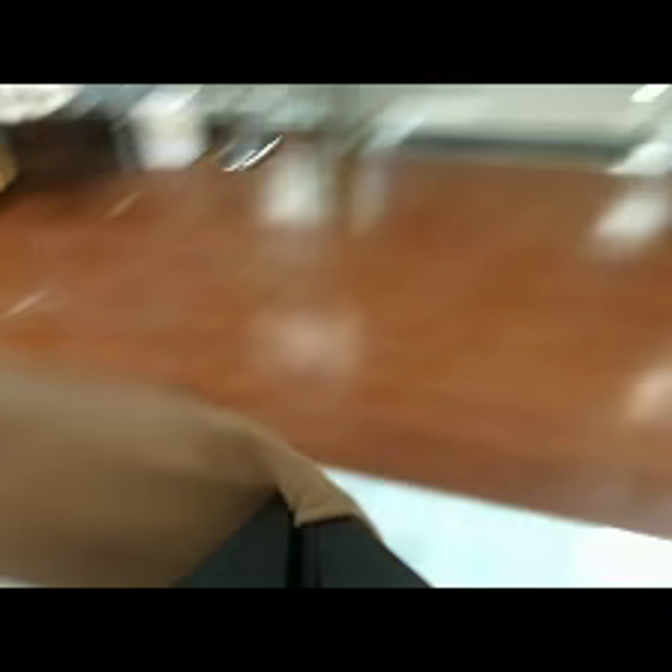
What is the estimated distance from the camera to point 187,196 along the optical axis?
137.0 centimetres

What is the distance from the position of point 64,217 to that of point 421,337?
78.0 cm

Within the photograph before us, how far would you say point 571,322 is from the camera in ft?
3.256

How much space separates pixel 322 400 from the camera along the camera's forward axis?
940mm

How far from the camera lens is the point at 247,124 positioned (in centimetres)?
150.2

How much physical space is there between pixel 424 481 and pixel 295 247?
1.751ft

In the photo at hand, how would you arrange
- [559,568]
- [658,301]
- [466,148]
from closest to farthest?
[559,568], [658,301], [466,148]

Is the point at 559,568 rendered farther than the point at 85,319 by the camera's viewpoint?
No

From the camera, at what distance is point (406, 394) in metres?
0.928

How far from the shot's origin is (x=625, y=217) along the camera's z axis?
1.160 metres

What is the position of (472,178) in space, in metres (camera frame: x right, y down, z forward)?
(0.340, -0.367, 1.295)

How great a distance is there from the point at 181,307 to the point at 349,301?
27.3 centimetres

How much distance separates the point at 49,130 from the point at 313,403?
1.056m

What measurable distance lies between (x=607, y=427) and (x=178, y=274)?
71.4 centimetres

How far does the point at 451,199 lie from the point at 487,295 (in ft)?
0.929

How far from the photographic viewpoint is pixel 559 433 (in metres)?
0.856

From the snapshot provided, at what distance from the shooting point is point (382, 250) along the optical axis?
1.168m

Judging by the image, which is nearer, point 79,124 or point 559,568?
point 559,568

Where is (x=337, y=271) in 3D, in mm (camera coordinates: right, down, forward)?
(76, -169, 1139)

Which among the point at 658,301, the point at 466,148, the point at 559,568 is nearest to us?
the point at 559,568

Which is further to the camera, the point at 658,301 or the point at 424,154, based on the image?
the point at 424,154

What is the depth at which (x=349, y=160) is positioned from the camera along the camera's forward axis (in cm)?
139.4

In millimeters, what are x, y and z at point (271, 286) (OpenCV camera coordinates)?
(-33, -143, 1131)
